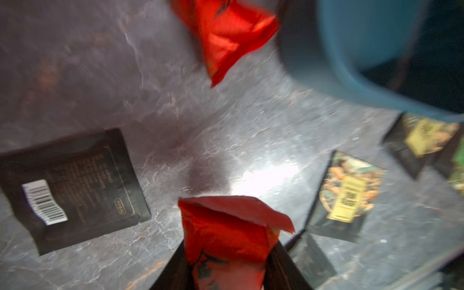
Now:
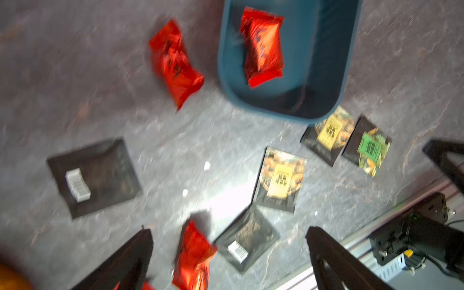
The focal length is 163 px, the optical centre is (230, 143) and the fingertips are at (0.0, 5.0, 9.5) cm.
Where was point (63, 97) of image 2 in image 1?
[9, 51]
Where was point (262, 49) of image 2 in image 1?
out of view
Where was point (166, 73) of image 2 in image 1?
[201, 7]
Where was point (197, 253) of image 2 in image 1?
out of view
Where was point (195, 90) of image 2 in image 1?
[257, 46]
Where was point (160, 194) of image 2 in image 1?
[175, 217]
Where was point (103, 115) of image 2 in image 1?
[83, 88]
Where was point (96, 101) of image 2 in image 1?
[69, 63]
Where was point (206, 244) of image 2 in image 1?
out of view
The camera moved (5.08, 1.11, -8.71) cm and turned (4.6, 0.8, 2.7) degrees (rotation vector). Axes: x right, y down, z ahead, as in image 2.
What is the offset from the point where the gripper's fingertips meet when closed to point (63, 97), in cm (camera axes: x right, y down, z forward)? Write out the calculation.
Same point in image 1: (9, 51)
Lens distortion: small
Corrected for the turn = (9, 51) rotated by (-4.6, -0.8, -2.7) degrees = (7, 76)
Shift in x = 7 - 63 = -56 px
Pixels from centre = 7 - 230 = -223 px
Depth = (focal length * move right - pixels from centre * move ahead) / shift = (163 * 5.08 - (-223) * (-8.71)) / (-56) = (828.04 - 1942.33) / (-56) = -1114.29 / (-56) = 19.9 cm
Right of the camera ≈ -20.4 cm
Down from the camera ≈ -5.3 cm
From the fingertips = (right, down, depth) - fingertips = (-20.4, -5.3, 19.9) - (0.0, 5.0, 9.5) = (-20.4, -10.3, 10.4) cm
Between the fingers? no
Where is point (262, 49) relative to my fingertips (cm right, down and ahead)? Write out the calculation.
Same point in image 1: out of view, so can't triangulate
Depth by eye ≈ 19.7 cm
Right of the camera ≈ 3.9 cm
Down from the camera ≈ -10.7 cm
From the fingertips = (right, down, depth) - fingertips = (3.9, -10.7, 19.7) - (0.0, 5.0, 9.5) = (3.9, -15.7, 10.2) cm
Between the fingers? no
